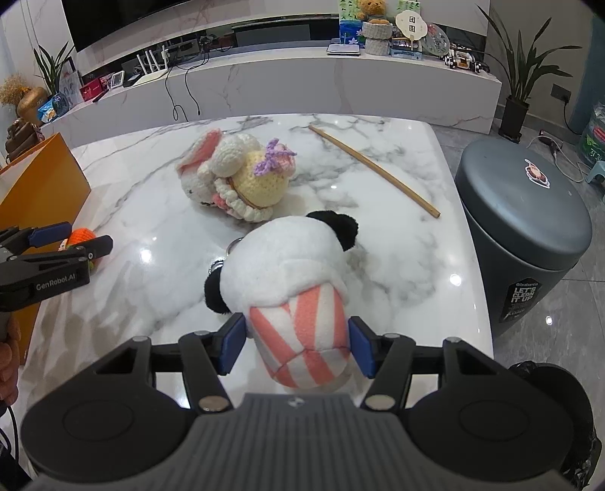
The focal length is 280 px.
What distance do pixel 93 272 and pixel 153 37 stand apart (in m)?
1.661

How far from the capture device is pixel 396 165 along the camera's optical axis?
30.8cm

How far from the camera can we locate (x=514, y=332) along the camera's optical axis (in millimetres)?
552

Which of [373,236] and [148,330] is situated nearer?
[148,330]

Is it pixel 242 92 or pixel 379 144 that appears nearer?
pixel 379 144

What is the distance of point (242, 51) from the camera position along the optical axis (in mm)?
1210

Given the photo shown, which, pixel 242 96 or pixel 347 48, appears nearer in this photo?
pixel 347 48

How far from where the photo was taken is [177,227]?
0.277 metres

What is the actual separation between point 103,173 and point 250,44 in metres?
1.266

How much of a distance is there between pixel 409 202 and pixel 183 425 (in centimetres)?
27.6

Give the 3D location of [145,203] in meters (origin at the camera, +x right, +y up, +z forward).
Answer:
(-0.190, 0.064, 0.311)

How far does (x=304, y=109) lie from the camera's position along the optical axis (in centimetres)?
121.8

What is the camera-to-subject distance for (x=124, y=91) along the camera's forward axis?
46.06 inches

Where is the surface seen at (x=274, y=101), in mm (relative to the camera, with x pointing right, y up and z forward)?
(-114, 726, 1204)

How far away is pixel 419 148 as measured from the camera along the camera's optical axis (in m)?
0.330

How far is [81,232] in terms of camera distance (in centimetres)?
24.1

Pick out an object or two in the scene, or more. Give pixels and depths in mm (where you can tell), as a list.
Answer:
- carrot [81,235]
- panda plush [287,261]: 130 mm
- crocheted bunny [235,174]: 227 mm
- marble table [151,287]: 234 mm
- thin wooden stick [376,169]: 299 mm
- dark round bin [526,227]: 251 mm

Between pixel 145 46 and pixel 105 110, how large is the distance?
0.464 metres
